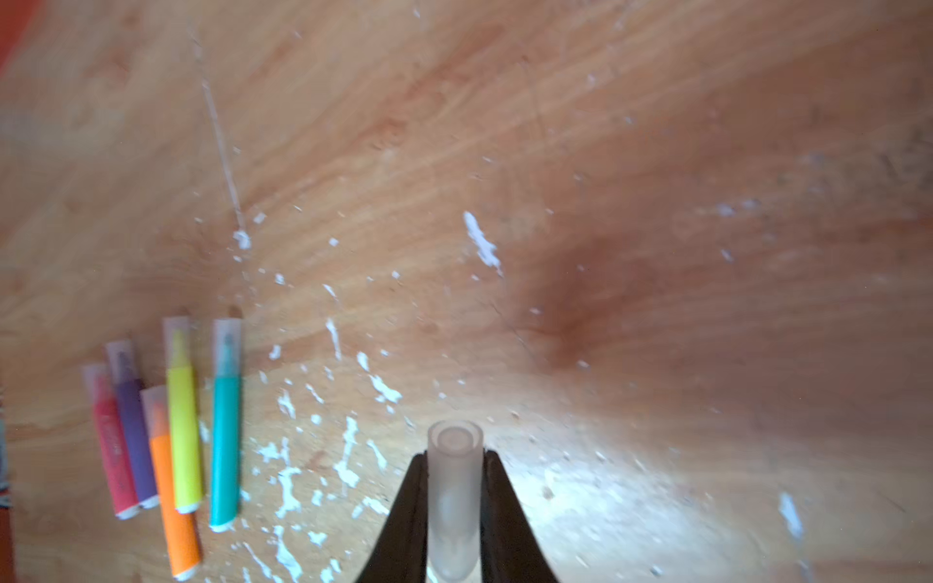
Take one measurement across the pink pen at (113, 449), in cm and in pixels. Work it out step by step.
Physical size ≈ 13.8 cm
Opposite edges: (94, 364), (129, 517)
Size in pixels = √((129 − 94)² + (517 − 364)²) = 157 px
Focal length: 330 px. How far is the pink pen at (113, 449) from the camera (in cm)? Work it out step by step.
Depth = focal length × physical size ÷ size in pixels = 330 × 13.8 ÷ 157 = 29.0 cm
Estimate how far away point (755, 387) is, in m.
0.111
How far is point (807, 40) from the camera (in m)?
0.105
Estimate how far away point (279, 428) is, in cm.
21.3
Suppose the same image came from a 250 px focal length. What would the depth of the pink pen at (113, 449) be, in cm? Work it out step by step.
Depth = focal length × physical size ÷ size in pixels = 250 × 13.8 ÷ 157 = 22.0 cm
